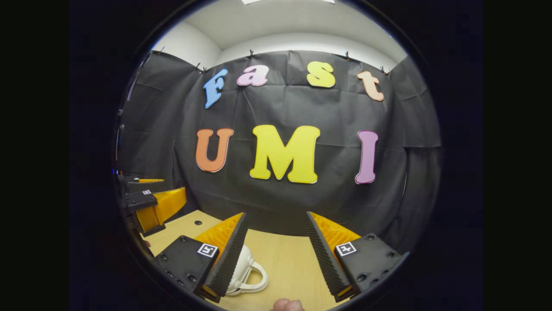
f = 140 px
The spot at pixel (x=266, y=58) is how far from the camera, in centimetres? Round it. 83 cm.
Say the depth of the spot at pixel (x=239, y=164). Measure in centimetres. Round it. 76 cm.
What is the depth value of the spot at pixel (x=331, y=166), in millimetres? 638 mm.
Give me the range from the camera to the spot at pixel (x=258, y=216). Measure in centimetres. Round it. 70 cm.
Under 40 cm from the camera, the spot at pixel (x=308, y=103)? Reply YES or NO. NO.
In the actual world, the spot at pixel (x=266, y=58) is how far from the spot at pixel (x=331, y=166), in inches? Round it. 41 in.
